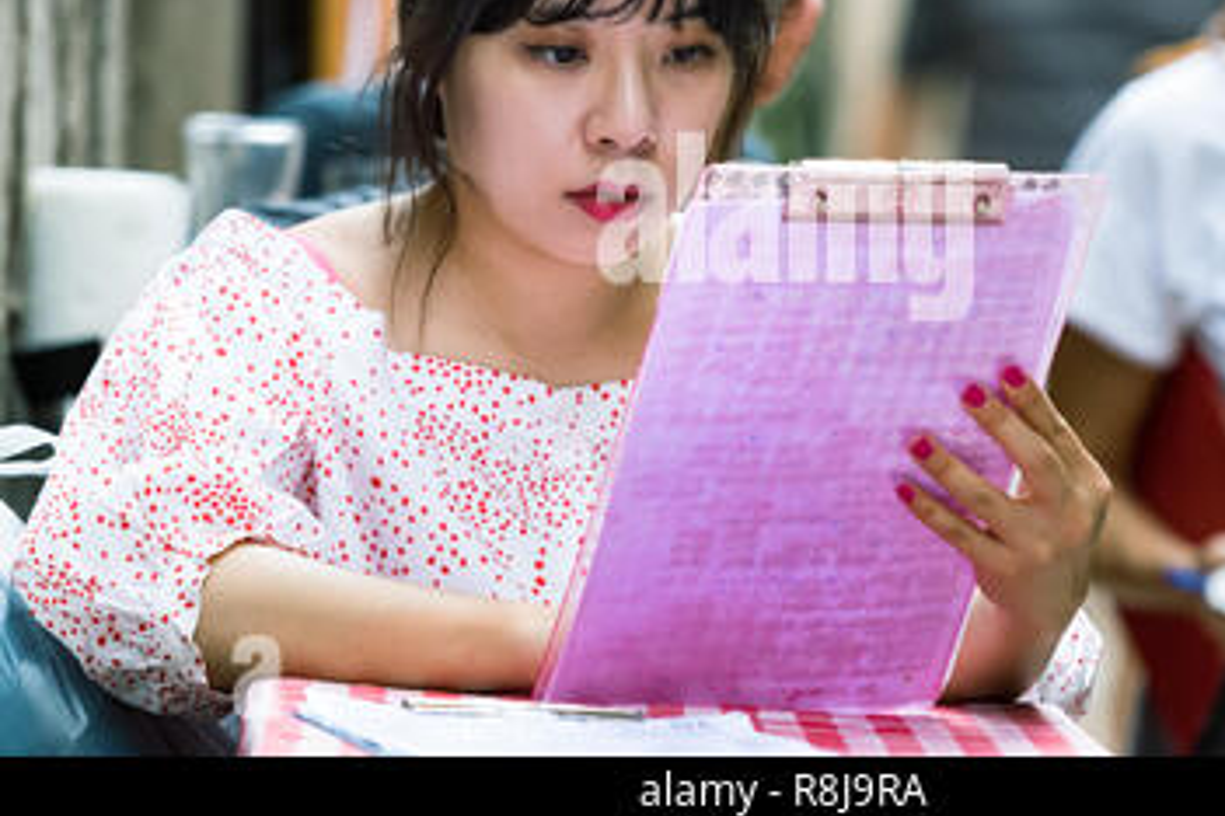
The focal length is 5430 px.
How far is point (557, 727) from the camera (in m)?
3.122
